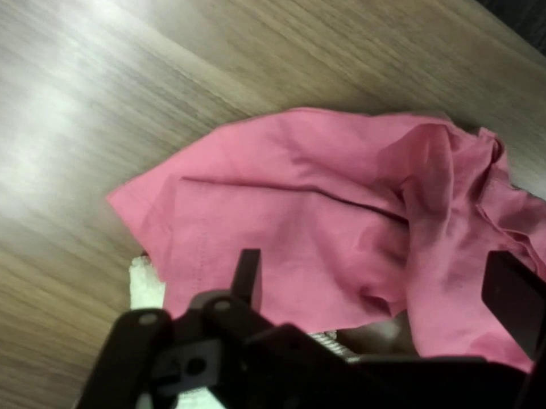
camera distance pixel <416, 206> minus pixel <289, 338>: 0.132 meters.
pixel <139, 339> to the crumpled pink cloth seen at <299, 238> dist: 0.133 meters.
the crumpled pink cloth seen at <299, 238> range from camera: 0.224 meters.
